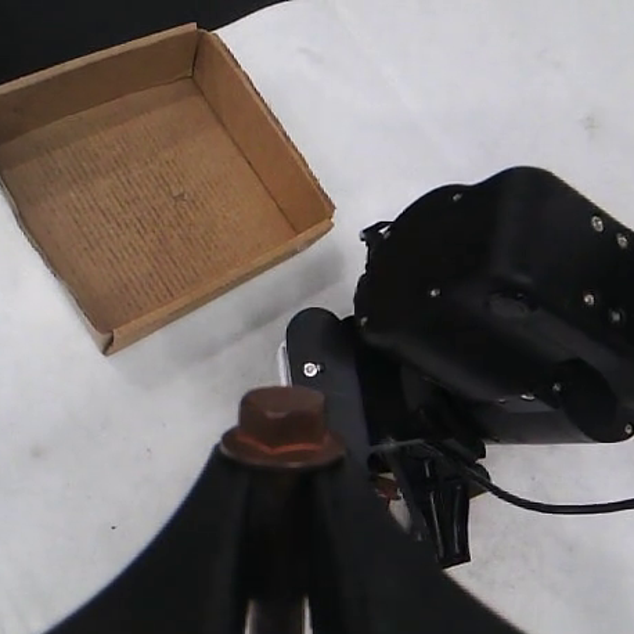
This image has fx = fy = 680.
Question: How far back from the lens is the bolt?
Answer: 10.4 cm

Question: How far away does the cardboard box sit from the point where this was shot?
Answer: 42.4 cm

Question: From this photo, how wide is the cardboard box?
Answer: 16.5 cm

